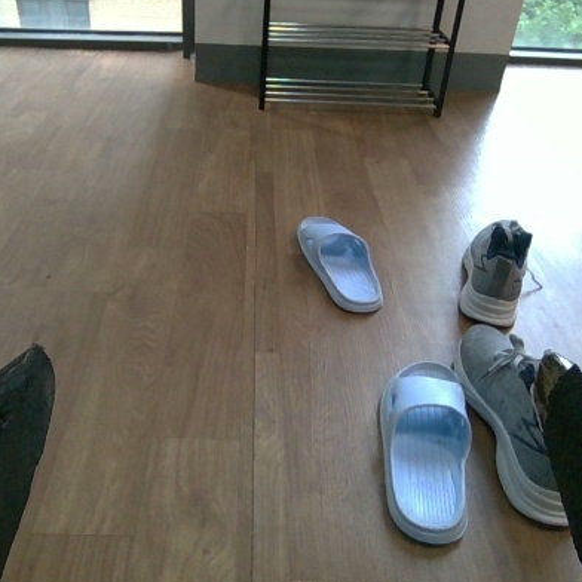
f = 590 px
Question: Find the distance between the pale blue slide at <422, 412> and the camera. (in millimetres) Format: JSON
Answer: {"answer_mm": 696}

Question: Judging by the image, how wide do you think the pale blue slide at <422, 412> is in millimetres? Format: JSON
Answer: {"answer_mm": 96}

